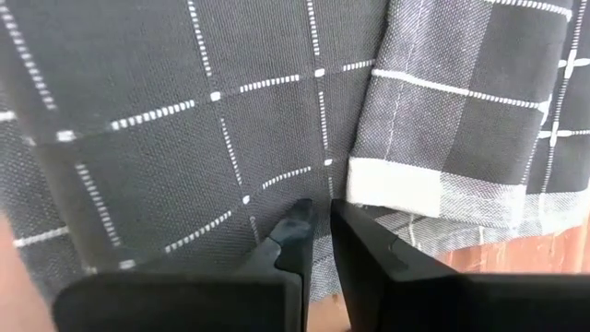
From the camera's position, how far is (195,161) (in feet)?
0.283

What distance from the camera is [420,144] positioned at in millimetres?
116

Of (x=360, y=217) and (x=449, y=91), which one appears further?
(x=449, y=91)

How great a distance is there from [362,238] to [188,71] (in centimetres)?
6.3

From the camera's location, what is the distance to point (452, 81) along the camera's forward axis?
0.112m

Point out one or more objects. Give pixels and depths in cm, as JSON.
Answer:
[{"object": "white hem", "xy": [396, 184], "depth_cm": 11.6}]

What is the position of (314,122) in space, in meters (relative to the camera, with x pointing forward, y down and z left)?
(0.101, -0.015, -0.007)

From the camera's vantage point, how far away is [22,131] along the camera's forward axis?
0.066m

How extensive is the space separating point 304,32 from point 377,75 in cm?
3.1

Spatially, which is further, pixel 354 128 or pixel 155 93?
pixel 354 128

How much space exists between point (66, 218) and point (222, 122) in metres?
0.048

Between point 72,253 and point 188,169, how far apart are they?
0.128 feet

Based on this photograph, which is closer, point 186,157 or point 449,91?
point 186,157

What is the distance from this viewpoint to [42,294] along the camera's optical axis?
82 millimetres

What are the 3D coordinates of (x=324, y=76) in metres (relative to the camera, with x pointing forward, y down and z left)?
(0.098, -0.030, -0.010)

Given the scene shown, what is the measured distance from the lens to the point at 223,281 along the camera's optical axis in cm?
3.4

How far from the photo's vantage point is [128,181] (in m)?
0.079

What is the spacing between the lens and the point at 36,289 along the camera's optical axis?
0.082 meters
